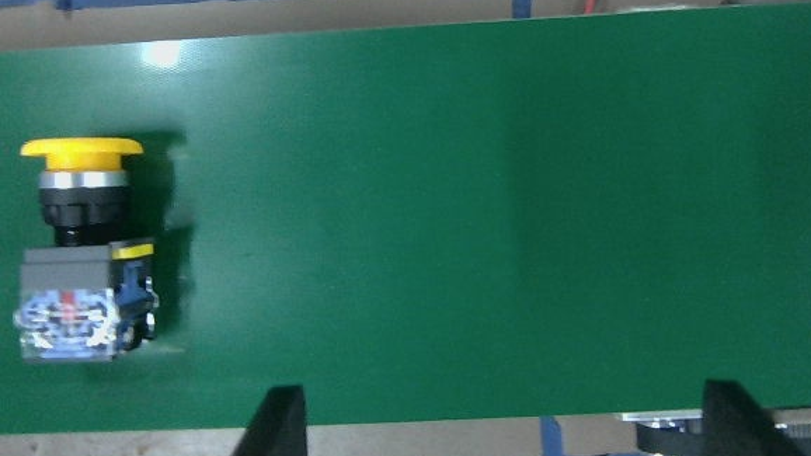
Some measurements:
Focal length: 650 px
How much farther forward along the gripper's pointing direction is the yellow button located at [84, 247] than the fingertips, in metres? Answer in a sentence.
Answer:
Along where the gripper points, the separation between its tips and the yellow button located at [84, 247] is 0.075 m.
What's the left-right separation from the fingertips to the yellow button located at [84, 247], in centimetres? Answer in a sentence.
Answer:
The left/right gap between the gripper fingers and the yellow button located at [84, 247] measures 14.3 cm to the left.
